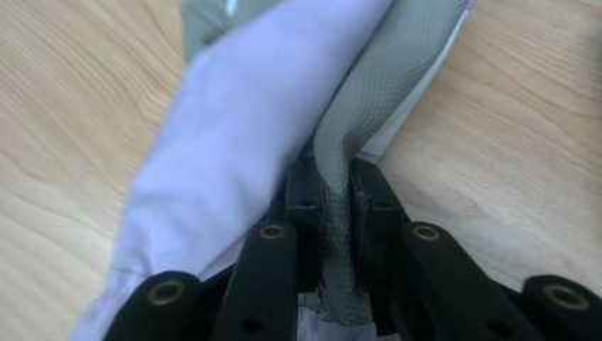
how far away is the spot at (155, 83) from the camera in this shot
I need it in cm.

It's roughly 14.7 cm from the lens.

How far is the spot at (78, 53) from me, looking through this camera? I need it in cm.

About 15.6 cm.

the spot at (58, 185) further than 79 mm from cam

yes

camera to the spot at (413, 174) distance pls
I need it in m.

0.124 m.

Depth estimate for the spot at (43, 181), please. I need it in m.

0.138 m from the camera.

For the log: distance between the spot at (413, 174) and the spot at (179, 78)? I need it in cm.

About 11.5 cm apart.

